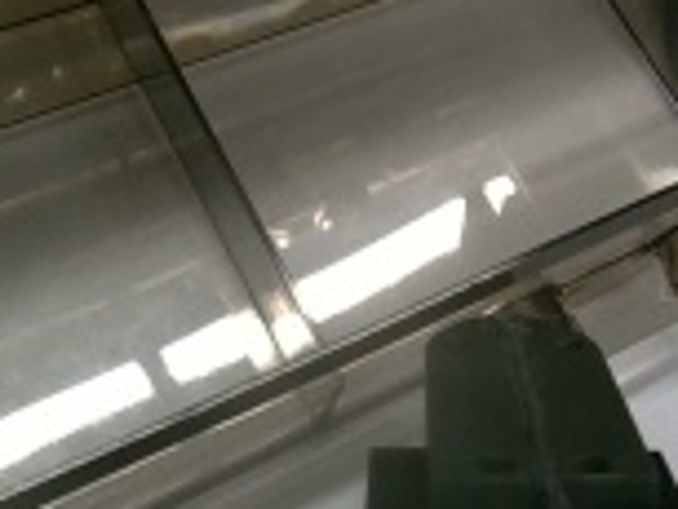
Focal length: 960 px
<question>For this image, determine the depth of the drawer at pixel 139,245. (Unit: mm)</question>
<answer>About 122 mm from the camera.</answer>
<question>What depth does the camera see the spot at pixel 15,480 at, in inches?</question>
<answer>The camera is 4.2 in from the spot at pixel 15,480.</answer>
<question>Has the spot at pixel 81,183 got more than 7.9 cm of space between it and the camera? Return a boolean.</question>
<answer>true</answer>
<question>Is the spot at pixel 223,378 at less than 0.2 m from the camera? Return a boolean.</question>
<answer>true</answer>
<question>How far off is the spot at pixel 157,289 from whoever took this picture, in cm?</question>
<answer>Somewhere near 12.4 cm.</answer>
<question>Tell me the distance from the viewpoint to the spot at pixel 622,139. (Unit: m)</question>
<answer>Approximately 0.144 m.</answer>
